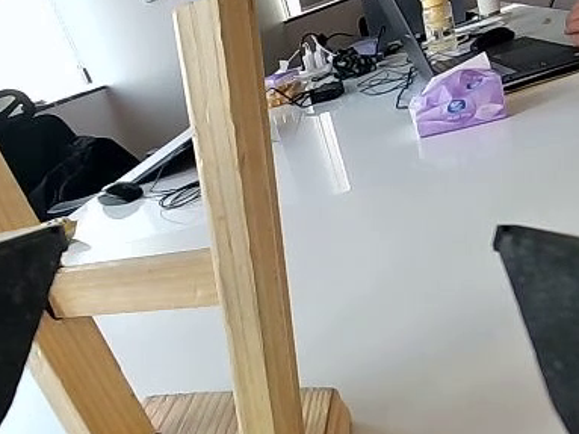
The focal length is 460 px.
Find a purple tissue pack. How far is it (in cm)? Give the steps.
Location: (458, 99)
Edge pixels: (447, 71), (466, 127)
Apparent size = √((466 − 447)² + (127 − 71)²) = 59 px
Physical size ≈ 8.4 cm
Depth = focal length × physical size ÷ apparent size = 460 × 8.4 ÷ 59 = 65.5 cm
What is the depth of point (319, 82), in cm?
140.8
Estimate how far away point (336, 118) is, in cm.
97.6
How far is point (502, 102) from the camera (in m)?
0.628
